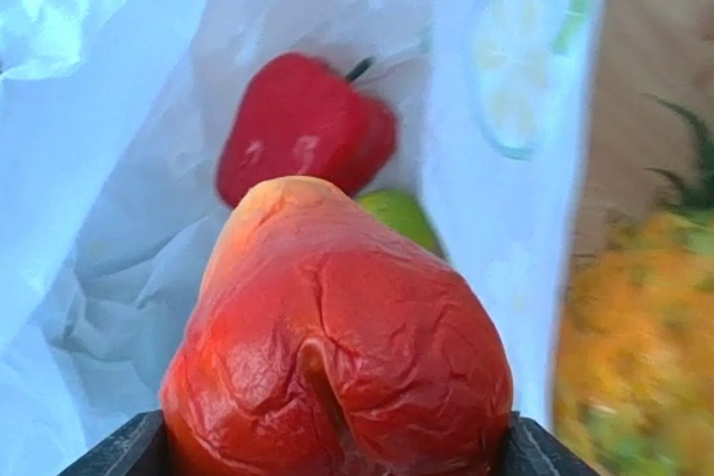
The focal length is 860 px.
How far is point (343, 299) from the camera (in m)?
0.122
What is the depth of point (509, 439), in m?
0.129
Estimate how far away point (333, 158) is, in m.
0.412
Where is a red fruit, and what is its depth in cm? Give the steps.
Pixel: (314, 128)
Edge pixels: (230, 132), (393, 117)
Size in pixels = sqrt((393 - 230)^2 + (132 - 117)^2) = 164 px
Actual size ≈ 8.2 cm
Depth = focal length * actual size / size in pixels = 860 * 8.2 / 164 = 43.0 cm
